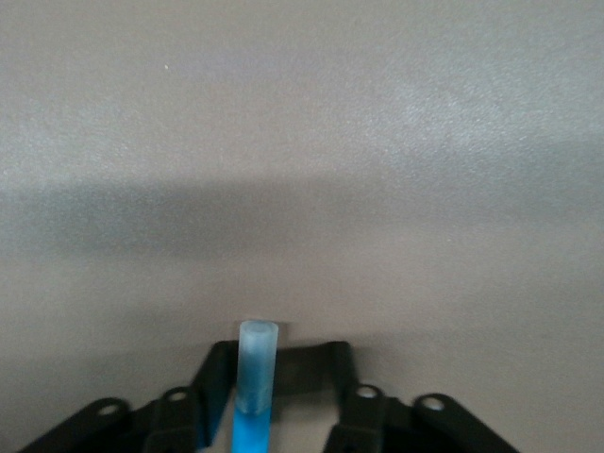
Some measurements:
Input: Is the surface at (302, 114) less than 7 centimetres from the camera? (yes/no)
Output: No.
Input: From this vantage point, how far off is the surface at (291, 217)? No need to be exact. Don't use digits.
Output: Fifteen centimetres.
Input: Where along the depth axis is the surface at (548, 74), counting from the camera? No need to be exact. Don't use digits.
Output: Fourteen centimetres.
